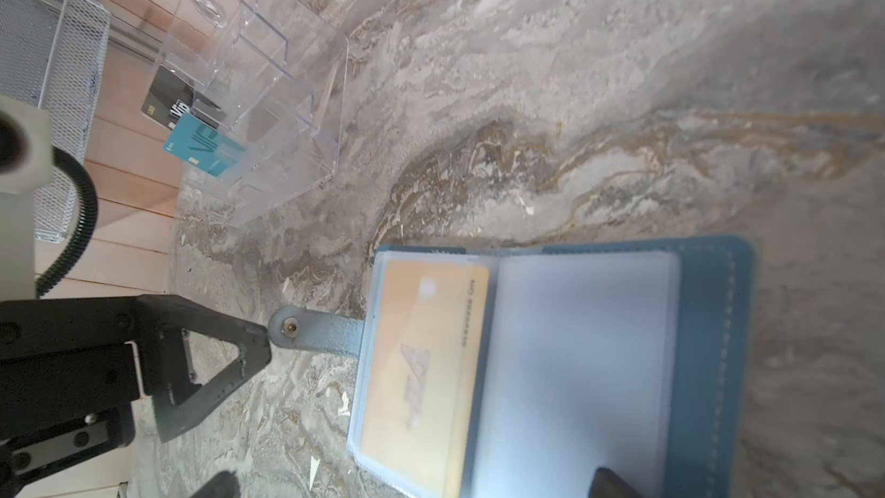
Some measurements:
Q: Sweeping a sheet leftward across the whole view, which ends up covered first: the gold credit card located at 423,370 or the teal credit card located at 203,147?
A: The gold credit card
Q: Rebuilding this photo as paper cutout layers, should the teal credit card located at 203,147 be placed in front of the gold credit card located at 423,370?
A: No
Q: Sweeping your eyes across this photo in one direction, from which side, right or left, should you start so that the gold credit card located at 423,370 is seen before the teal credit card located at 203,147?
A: Right
